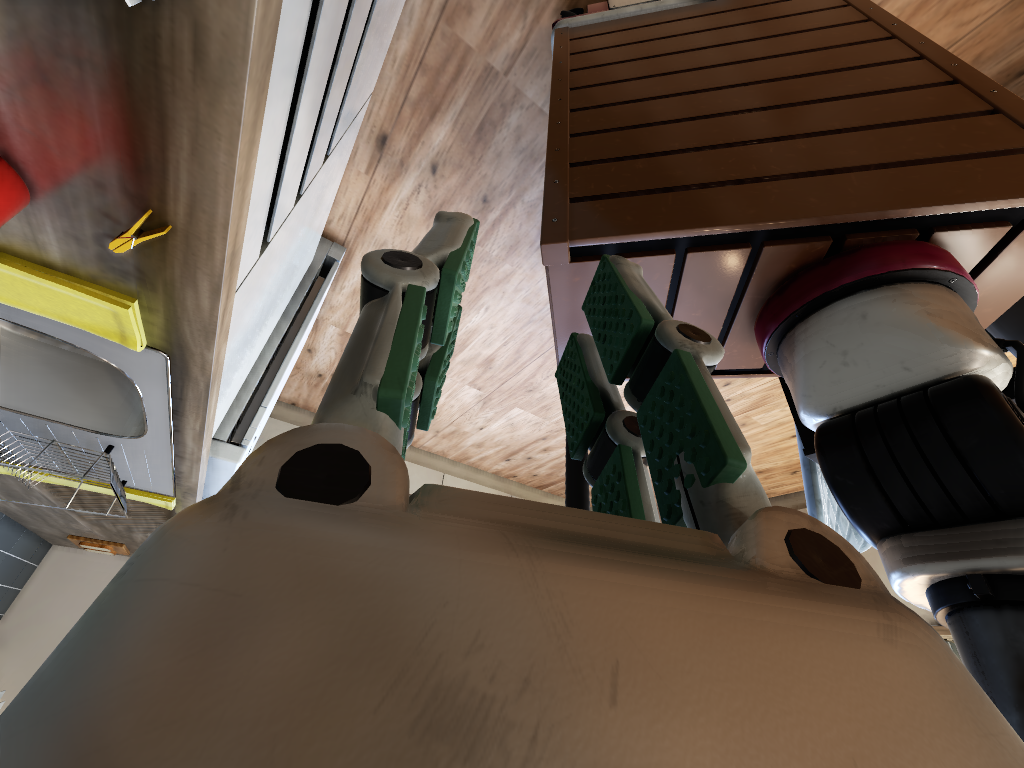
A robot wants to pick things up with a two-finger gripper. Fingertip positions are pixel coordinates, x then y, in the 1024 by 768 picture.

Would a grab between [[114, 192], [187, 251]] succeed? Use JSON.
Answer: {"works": true}

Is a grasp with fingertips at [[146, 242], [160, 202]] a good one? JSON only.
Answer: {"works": false, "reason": "finger_hits_object"}

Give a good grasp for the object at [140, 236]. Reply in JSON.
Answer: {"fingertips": [[115, 215], [158, 247]]}

